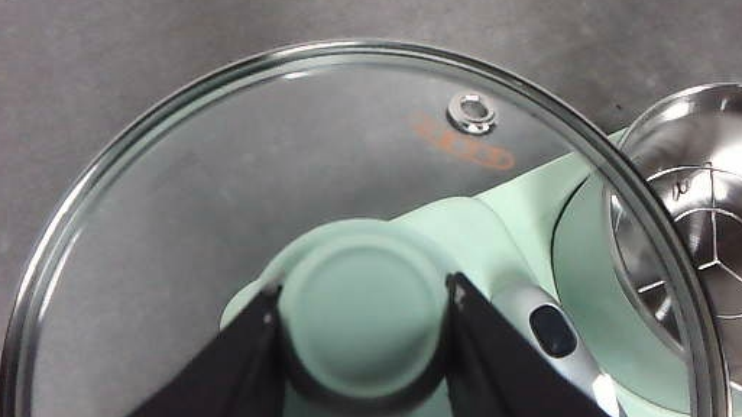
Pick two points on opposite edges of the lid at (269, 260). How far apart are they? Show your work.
Real span ≈ 15.1 cm
Edge pixels: (31, 262), (686, 258)
Span in pixels = √((686 − 31)² + (262 − 258)²) = 655 px
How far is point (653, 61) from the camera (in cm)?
51.1
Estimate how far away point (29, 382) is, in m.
0.142
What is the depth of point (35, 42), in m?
0.499
